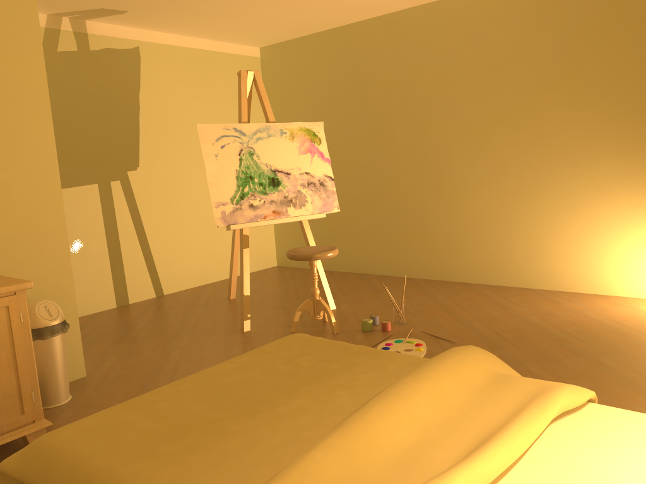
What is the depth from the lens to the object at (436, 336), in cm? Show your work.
Edges: (422, 331), (456, 343)
Actual size across the line of sight ~ 22.3 cm
Size in the image = sqrt((456 - 422)**2 + (343 - 331)**2) = 36 px
Focal length ~ 560 px
Distance from the camera = focal length * actual size / size in the image = 560 * 22.3 / 36 = 346.9 cm
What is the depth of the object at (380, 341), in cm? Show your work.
Edges: (371, 347), (391, 334)
Actual size across the line of sight ~ 14.5 cm
Size in the image = sqrt((391 - 371)**2 + (347 - 334)**2) = 24 px
Distance from the camera = focal length * actual size / size in the image = 560 * 14.5 / 24 = 338.3 cm
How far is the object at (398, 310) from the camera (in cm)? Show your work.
Edges: (394, 300), (396, 323)
Actual size across the line of sight ~ 15.7 cm
Size in the image = sqrt((396 - 394)**2 + (323 - 300)**2) = 23 px
Distance from the camera = focal length * actual size / size in the image = 560 * 15.7 / 23 = 382.3 cm
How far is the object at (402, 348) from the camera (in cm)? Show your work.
Edges: (378, 344), (426, 351)
Actual size across the line of sight ~ 28.3 cm
Size in the image = sqrt((426 - 378)**2 + (351 - 344)**2) = 49 px
Distance from the camera = focal length * actual size / size in the image = 560 * 28.3 / 49 = 323.4 cm
